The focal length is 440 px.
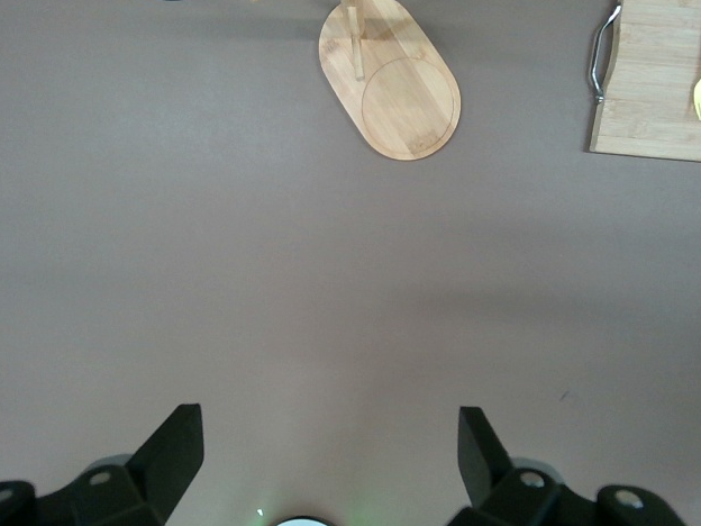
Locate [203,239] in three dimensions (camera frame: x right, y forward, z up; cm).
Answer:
(-20.7, 61.9, 3.2)

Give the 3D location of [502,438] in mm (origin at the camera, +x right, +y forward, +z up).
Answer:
(237, 669, -274)

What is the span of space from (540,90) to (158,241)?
0.560 m

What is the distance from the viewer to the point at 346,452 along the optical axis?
682 mm

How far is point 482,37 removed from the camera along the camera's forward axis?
0.554 meters

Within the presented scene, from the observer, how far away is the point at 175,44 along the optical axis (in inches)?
22.34

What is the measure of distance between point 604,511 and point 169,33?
656 mm

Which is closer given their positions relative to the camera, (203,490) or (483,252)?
(483,252)

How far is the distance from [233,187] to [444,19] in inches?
13.85

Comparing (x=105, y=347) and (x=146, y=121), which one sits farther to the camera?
(x=105, y=347)

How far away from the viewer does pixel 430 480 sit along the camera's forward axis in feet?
2.257

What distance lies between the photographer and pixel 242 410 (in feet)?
2.206

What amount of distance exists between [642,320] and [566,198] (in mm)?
218

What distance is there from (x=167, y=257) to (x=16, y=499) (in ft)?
1.853

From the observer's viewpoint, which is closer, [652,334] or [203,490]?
[652,334]

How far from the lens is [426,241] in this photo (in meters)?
0.609

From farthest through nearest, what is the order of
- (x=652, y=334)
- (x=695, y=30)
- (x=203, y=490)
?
1. (x=203, y=490)
2. (x=652, y=334)
3. (x=695, y=30)

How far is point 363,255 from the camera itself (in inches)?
24.26

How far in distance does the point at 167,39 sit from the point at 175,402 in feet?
1.701

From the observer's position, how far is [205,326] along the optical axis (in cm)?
64.6

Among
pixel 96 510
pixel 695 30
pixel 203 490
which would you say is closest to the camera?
pixel 96 510

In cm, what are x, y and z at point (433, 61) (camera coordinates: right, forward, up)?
(10.5, 55.1, 25.6)

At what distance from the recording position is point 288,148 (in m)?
0.590
